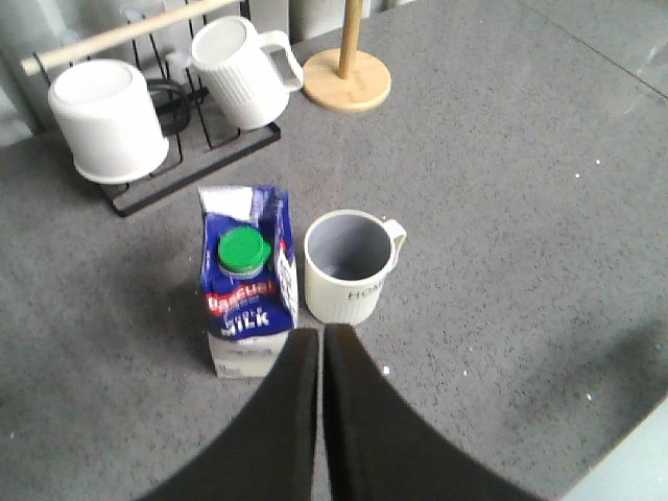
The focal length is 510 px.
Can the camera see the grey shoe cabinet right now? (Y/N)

N.

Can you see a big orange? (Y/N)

N.

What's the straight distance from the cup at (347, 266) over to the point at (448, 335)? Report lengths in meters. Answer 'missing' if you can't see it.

Approx. 0.127 m.

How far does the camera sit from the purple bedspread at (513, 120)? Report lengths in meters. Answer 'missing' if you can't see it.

missing

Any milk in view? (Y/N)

Y.

